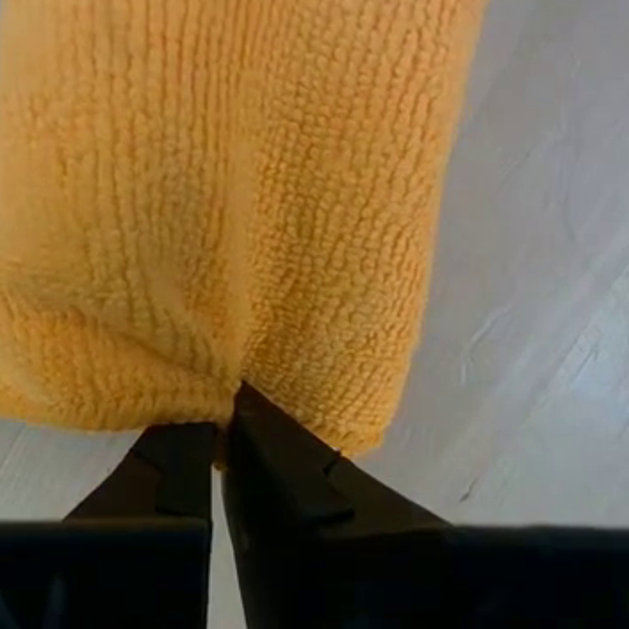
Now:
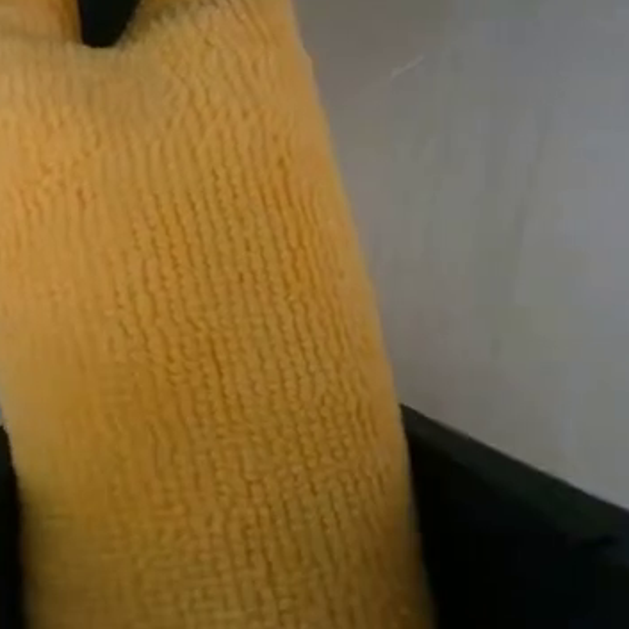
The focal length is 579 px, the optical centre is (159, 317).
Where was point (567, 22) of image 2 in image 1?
out of view
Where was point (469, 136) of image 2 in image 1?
out of view
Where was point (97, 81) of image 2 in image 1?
out of view
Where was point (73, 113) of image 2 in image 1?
out of view
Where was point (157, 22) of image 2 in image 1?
out of view
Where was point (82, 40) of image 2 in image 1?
out of view
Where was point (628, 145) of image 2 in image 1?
out of view
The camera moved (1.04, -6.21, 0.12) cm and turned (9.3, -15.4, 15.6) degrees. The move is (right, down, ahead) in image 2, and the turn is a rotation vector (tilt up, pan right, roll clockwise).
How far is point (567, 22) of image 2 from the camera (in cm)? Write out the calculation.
In image 1: out of view, so can't triangulate
Depth ≈ 8.5 cm
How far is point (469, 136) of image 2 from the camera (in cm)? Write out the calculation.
In image 1: out of view, so can't triangulate
Depth ≈ 8.7 cm
